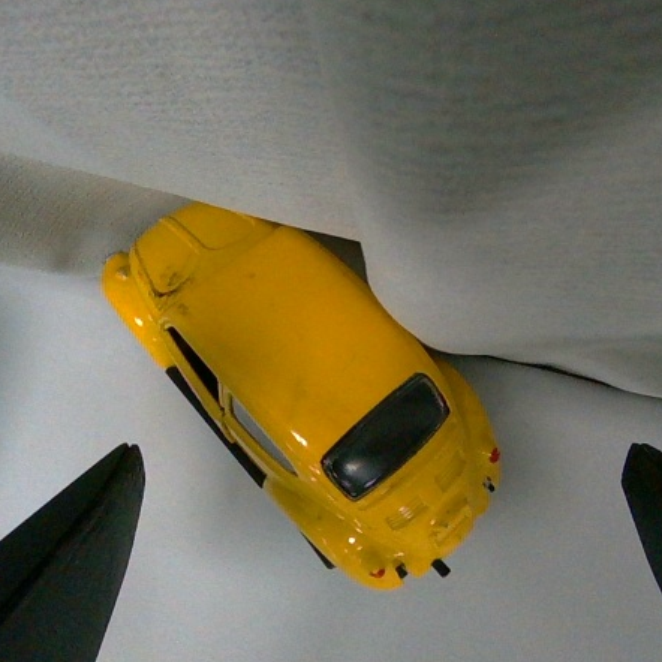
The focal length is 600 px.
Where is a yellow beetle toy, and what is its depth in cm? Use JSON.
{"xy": [297, 405], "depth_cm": 10.4}
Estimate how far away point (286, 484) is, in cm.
11.3
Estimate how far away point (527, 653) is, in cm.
12.5
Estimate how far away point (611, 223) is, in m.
0.064
